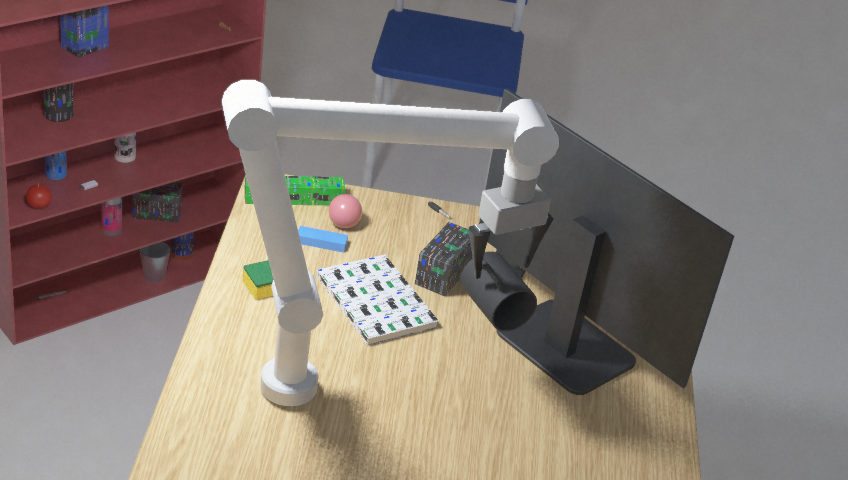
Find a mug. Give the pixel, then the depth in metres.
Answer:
(499, 292), 2.249 metres

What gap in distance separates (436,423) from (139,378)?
1.46 meters

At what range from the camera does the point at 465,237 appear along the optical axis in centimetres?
262.7

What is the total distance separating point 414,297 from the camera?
8.377 feet

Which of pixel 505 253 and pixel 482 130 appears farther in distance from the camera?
pixel 505 253

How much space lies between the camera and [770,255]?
14.426ft

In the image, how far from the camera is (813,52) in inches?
221.41

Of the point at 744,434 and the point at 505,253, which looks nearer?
the point at 505,253

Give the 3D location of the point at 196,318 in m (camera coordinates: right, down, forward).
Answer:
(-0.402, 0.139, 2.451)

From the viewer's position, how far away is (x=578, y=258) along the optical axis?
2.37 m

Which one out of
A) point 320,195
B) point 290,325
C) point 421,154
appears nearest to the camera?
point 290,325

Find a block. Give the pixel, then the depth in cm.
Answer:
(323,239), 265.7 cm

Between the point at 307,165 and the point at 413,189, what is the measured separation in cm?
35.3

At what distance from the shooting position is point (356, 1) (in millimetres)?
5464

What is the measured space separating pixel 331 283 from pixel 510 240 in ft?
1.11

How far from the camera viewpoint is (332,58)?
199.46 inches

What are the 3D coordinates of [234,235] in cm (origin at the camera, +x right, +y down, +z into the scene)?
(-36.4, -0.9, 266.3)

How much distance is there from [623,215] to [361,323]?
51.2 centimetres

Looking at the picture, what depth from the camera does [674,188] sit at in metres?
4.65
